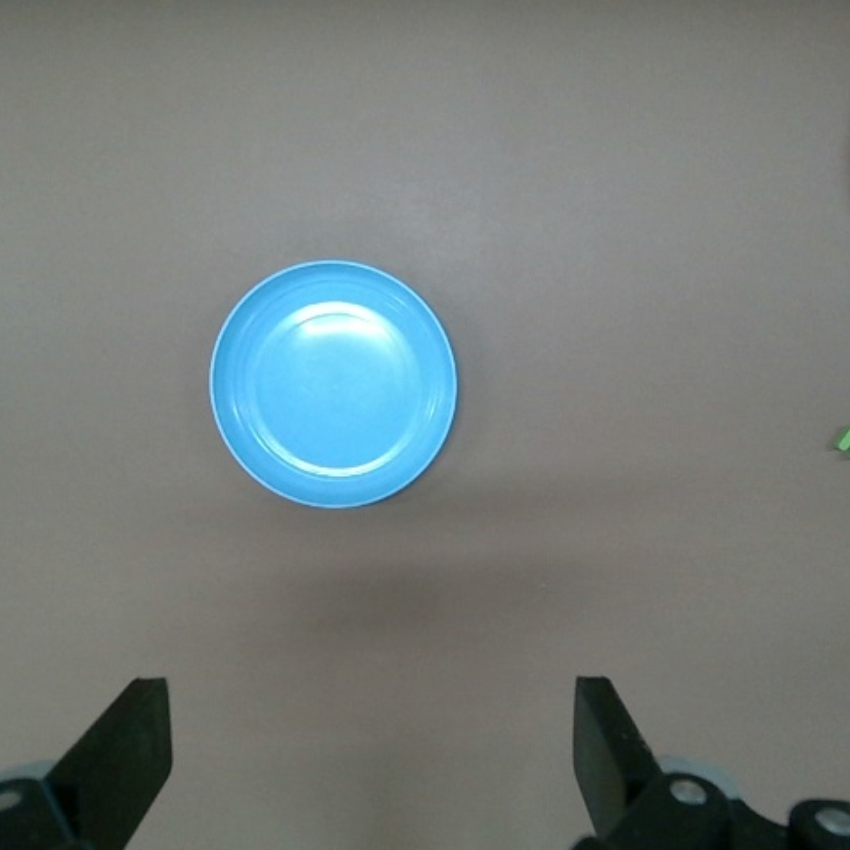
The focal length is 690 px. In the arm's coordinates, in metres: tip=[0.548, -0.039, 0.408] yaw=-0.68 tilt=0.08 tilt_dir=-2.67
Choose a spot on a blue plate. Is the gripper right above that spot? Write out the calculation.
Blue plate: pixel (332, 379)
Spot straight below the gripper: (421, 431)
Gap right in the picture ≈ -0.072 m
Gap up in the picture ≈ 0.043 m
Picture right, in the arm's axes = (cos(yaw), sin(yaw)) = (cos(-0.68), sin(-0.68)) = (0.778, -0.629)
Picture up, in the arm's axes = (-sin(yaw), cos(yaw)) = (0.629, 0.778)
Move = gap right × picture right + gap up × picture up = -0.072 × (0.778, -0.629) + 0.043 × (0.629, 0.778) = (-0.029, 0.079) m
New position = tip + move = (0.548, -0.039) + (-0.029, 0.079) = (0.519, 0.040) m
Distance to move = √((-0.029)² + 0.079²) = 0.084 m
Lined up (within 0.02 m)? 0.084 ≥ 0.02, so no
